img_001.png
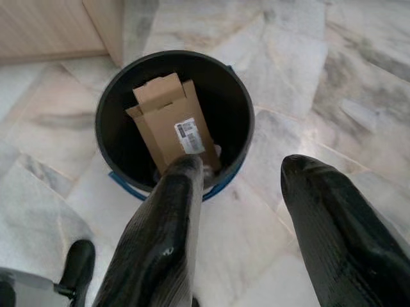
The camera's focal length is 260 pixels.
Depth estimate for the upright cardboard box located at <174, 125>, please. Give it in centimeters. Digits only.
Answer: 59.9
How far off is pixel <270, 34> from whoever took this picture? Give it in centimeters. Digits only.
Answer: 87.3
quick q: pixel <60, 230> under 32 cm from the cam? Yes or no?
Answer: No.
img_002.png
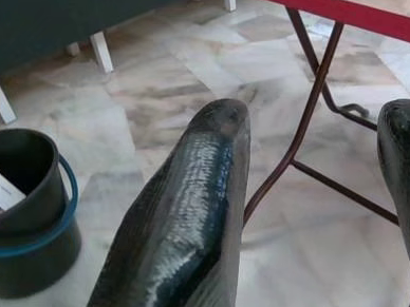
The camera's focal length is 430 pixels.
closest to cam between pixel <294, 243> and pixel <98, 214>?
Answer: pixel <294, 243>
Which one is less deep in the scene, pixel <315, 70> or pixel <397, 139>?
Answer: pixel <397, 139>
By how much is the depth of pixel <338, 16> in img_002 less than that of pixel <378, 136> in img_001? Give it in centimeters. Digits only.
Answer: 46.5
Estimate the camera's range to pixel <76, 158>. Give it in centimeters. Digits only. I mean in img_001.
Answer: 73.6
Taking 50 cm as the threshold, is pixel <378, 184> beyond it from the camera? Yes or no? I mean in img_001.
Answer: Yes.
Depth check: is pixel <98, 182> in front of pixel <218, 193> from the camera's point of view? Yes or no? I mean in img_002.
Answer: No.
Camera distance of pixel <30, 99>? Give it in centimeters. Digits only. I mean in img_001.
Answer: 80.3
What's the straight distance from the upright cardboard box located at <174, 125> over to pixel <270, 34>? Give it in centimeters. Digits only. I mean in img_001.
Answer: 51.7
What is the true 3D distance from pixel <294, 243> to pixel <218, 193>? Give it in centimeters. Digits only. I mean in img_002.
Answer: 98.8
